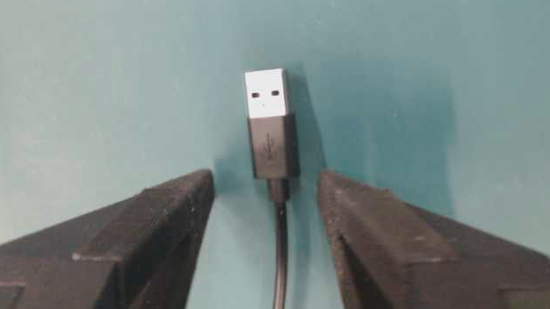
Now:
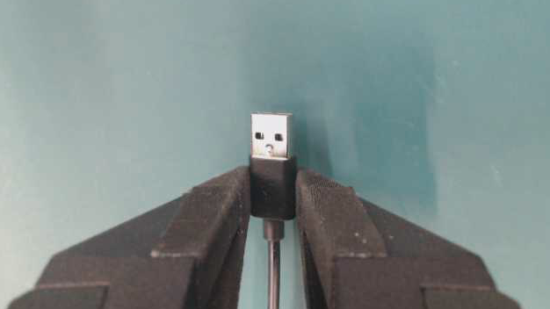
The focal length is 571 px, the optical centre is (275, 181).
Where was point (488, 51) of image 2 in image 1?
out of view
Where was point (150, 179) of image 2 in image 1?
[48, 127]
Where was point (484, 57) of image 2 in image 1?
out of view
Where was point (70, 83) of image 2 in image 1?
out of view
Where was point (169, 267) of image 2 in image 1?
on the gripper
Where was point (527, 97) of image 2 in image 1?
out of view
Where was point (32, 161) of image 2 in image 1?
out of view
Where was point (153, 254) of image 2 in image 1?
on the gripper
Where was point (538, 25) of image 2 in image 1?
out of view
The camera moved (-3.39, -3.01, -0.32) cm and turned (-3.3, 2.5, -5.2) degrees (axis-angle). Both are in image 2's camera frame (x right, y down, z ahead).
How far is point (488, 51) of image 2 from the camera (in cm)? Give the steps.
Match in image 1: out of view, so can't triangulate
Depth by eye ≈ 14.0 cm
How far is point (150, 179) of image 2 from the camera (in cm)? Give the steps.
Match in image 1: (48, 127)
Lens distortion: small
With the camera's turn undone = (48, 127) rotated by (3.3, -2.5, 5.2) degrees = (24, 70)
Disparity in x = 24 − 150 = -126 px
Pixels from centre = 24 − 275 = -251 px
Depth = (focal length × move right − pixels from centre × move ahead) / disparity = (571 × (-3.39) − (-251) × (-0.32)) / (-126) = (-1935.69 − 80.32) / (-126) = -2016.01 / (-126) = 16.0 cm
